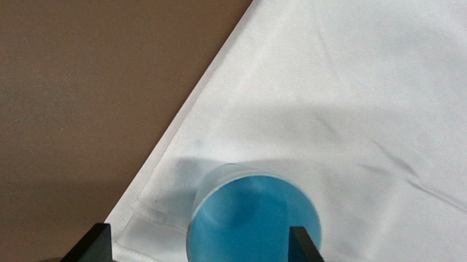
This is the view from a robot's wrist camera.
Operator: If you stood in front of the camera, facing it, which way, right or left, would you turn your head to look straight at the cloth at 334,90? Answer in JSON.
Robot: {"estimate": "left"}
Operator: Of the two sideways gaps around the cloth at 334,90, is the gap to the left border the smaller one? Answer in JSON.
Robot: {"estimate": "no"}
